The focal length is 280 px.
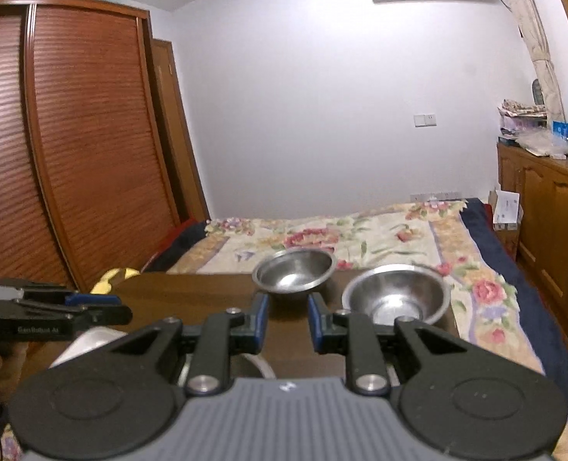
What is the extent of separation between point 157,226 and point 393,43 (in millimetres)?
1983

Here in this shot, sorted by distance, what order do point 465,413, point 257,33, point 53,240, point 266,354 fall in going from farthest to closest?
point 257,33
point 53,240
point 266,354
point 465,413

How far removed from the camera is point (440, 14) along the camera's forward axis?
141.3 cm

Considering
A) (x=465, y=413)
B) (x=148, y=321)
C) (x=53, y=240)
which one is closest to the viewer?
(x=465, y=413)

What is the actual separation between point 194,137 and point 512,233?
2.67 metres

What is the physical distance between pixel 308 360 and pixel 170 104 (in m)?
2.43

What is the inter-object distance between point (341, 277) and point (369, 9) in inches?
83.78

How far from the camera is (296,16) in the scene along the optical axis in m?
1.76

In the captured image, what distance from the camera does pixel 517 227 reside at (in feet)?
4.58

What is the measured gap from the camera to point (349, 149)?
2070 mm

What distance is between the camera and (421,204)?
136.2cm

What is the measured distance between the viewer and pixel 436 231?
109.6cm

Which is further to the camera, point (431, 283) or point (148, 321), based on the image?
point (148, 321)

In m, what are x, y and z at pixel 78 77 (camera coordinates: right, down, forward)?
(-0.881, -0.654, 0.847)

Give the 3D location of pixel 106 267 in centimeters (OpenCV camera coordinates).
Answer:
(-75.5, 15.6, 103.7)

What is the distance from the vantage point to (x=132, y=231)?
1.20 meters

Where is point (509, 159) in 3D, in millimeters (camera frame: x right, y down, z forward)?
(1553, -500, 1480)

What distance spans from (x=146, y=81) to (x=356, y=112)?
145.3 cm

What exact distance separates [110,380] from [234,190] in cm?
252.6

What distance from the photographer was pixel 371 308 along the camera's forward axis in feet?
1.17

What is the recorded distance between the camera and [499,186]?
1.71m

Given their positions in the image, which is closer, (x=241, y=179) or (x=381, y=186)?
(x=381, y=186)

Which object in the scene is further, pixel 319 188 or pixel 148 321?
pixel 319 188
